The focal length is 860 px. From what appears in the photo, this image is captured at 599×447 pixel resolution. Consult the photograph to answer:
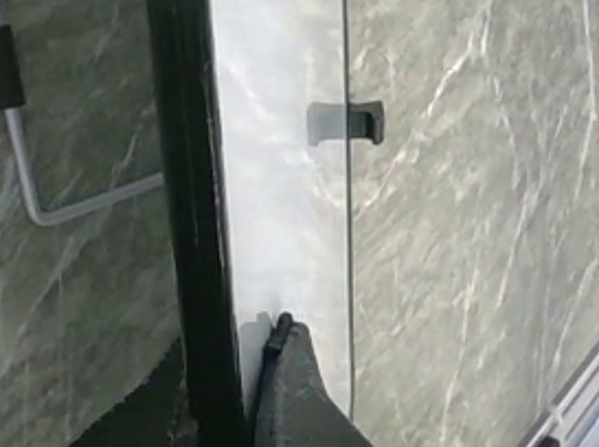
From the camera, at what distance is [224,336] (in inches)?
4.09

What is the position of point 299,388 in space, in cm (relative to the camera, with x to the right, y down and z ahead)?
(0.0, 2.1, 10.6)

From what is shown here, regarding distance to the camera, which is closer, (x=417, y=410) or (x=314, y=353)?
(x=314, y=353)

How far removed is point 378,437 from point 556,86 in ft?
0.894

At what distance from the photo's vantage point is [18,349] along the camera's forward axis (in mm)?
307

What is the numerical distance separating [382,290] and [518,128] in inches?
6.44

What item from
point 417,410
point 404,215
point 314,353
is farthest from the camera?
point 417,410

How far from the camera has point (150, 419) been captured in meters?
0.095

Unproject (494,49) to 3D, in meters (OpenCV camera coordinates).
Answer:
(0.118, -0.106, 0.525)

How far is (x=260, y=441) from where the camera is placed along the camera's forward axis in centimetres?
9.1

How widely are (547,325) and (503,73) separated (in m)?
0.223

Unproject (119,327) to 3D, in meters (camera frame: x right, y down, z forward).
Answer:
(-0.072, 0.042, 0.341)

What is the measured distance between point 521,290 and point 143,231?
13.94 inches

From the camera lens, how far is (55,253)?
312 mm

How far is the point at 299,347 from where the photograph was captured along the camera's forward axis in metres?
0.125

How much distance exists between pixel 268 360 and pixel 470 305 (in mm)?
459

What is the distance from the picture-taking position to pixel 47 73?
0.969ft

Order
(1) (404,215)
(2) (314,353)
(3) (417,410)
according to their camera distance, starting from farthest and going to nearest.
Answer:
(3) (417,410), (1) (404,215), (2) (314,353)

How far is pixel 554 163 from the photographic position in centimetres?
61.8

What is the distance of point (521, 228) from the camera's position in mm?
596

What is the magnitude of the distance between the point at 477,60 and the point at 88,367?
0.985 ft

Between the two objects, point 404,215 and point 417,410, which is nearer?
point 404,215
